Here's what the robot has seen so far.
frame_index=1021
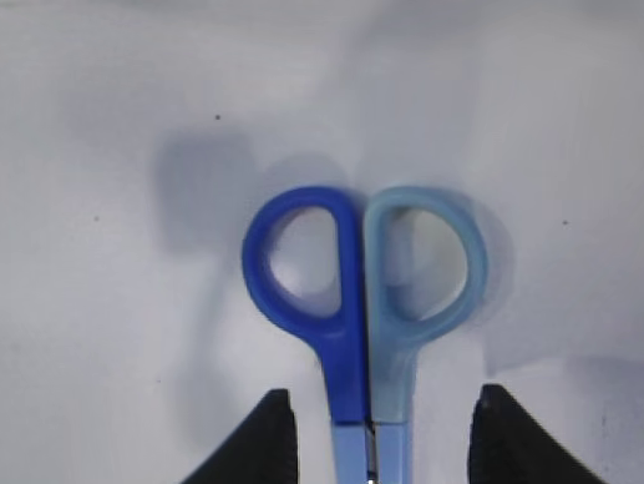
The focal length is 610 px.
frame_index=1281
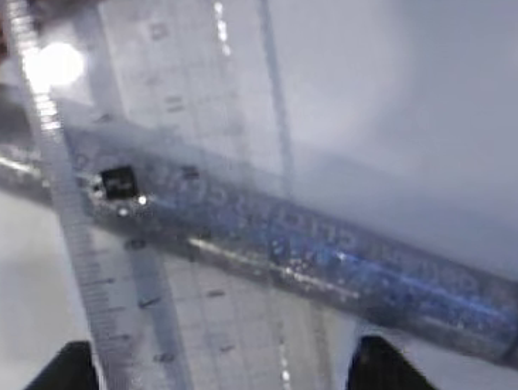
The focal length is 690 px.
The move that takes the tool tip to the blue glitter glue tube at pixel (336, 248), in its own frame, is 0.018 m to the right, 0.024 m up and 0.005 m back.
